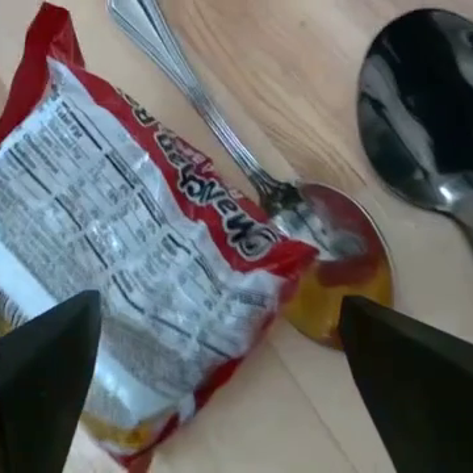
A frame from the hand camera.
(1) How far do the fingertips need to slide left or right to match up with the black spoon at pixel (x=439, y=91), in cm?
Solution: Just about 5.6 cm to the right.
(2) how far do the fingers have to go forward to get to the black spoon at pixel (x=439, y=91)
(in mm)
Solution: The black spoon at pixel (x=439, y=91) is 22 mm ahead.
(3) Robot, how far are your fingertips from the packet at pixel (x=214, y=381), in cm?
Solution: Close to 3.5 cm.
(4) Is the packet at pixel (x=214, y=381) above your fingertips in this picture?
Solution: No.
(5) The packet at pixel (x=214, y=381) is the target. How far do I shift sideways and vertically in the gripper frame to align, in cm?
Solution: The in-plane displacement from the gripper axis to the packet at pixel (x=214, y=381) amounts to 0.1 cm to the left and 3.3 cm down.
